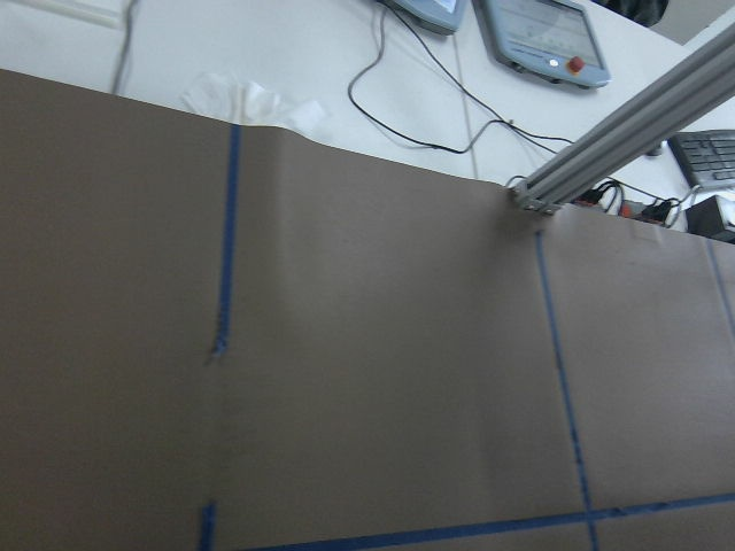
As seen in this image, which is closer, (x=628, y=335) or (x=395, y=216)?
(x=395, y=216)

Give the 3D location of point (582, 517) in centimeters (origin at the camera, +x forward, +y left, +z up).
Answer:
(56.7, -22.8, -25.4)

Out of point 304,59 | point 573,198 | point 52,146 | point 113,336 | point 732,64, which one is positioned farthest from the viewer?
point 304,59

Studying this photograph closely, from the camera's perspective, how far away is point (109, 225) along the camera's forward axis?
1.471 ft

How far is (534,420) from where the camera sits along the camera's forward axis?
1.921 ft

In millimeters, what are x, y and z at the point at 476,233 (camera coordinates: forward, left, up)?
(650, -131, 55)

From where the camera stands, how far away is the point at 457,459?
52.1 cm

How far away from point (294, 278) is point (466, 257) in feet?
0.724

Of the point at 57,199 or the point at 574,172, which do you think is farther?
the point at 574,172

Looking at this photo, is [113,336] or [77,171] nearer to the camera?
[113,336]

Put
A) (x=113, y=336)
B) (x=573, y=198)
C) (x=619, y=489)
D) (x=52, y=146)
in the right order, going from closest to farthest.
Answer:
(x=113, y=336) < (x=52, y=146) < (x=619, y=489) < (x=573, y=198)

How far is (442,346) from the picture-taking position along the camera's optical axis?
564 mm

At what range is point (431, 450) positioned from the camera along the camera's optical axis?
1.678 ft

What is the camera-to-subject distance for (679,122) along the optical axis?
1.771ft

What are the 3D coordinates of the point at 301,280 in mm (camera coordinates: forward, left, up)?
(514, 64, -2)

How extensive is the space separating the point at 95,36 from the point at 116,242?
331 mm

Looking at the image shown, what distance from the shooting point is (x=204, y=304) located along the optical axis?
0.462 metres

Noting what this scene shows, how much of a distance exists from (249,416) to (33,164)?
0.273 metres

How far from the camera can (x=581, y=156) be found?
1.988 ft

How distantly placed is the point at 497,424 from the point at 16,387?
17.04 inches

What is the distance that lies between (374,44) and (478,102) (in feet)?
0.665

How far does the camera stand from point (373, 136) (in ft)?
2.548

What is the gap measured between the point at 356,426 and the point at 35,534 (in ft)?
0.825
